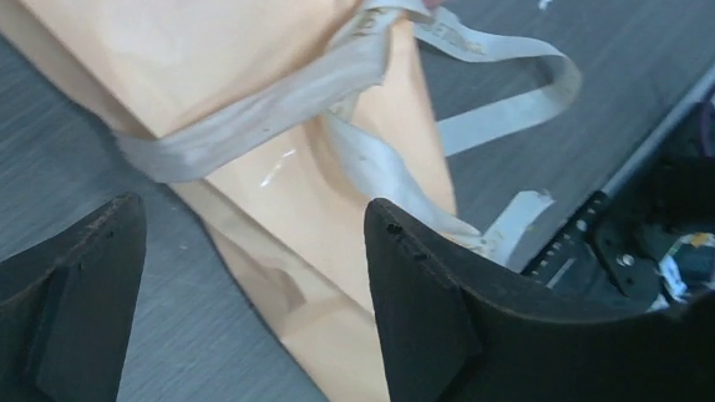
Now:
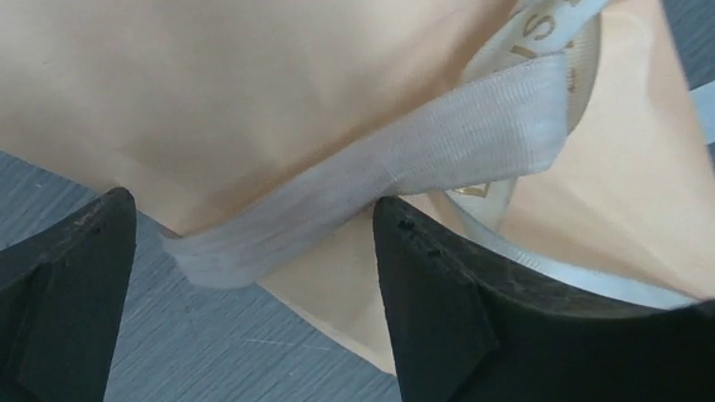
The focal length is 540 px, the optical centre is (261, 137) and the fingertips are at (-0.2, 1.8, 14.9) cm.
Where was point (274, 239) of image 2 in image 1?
[228, 141]
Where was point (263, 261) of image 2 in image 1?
[215, 159]
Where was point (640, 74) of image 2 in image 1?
[406, 63]
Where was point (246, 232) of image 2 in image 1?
[207, 135]
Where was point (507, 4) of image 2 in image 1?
[347, 14]
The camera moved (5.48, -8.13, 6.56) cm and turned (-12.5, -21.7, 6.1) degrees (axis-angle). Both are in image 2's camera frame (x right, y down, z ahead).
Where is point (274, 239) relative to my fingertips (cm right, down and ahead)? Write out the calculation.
Match in image 1: (228, 141)
Lens distortion: small
Without the rotation = (228, 141) rotated by (12.5, 21.7, -6.1) degrees = (435, 10)
Disparity in y = 10 − 239 = -229 px
Pixels from centre = 10 − 137 = -127 px
Depth = (focal length × move down − pixels from centre × move ahead) ÷ disparity = (540 × (-8.13) − (-127) × 6.56) ÷ (-229) = (-4390.2 − (-833.12)) ÷ (-229) = -3557.08 ÷ (-229) = 15.5 cm
Right of the camera = (x − centre x) × depth ÷ focal length = (274 − 261) × 15.5 ÷ 540 = 0.4 cm
Down from the camera = (y − centre y) × depth ÷ focal length = (239 − 137) × 15.5 ÷ 540 = 2.9 cm
Offset = (right, down, depth) − fingertips = (0.4, 2.9, 15.5) − (-0.2, 1.8, 14.9) = (0.6, 1.1, 0.6) cm
Between the fingers? maybe
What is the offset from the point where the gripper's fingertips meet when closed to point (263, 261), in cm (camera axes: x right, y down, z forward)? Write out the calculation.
Match in image 1: (215, 159)
Lens distortion: small
Without the rotation = (215, 159) rotated by (12.5, 21.7, -6.1) degrees = (422, 31)
Disparity in y = 31 − 261 = -230 px
Pixels from centre = 31 − 137 = -106 px
Depth = (focal length × move down − pixels from centre × move ahead) ÷ disparity = (540 × (-8.13) − (-106) × 6.56) ÷ (-230) = (-4390.2 − (-695.36)) ÷ (-230) = -3694.84 ÷ (-230) = 16.1 cm
Right of the camera = (x − centre x) × depth ÷ focal length = (263 − 261) × 16.1 ÷ 540 = 0.1 cm
Down from the camera = (y − centre y) × depth ÷ focal length = (261 − 137) × 16.1 ÷ 540 = 3.7 cm
Offset = (right, down, depth) − fingertips = (0.1, 3.7, 16.1) − (-0.2, 1.8, 14.9) = (0.3, 1.9, 1.2) cm
Between the fingers? no
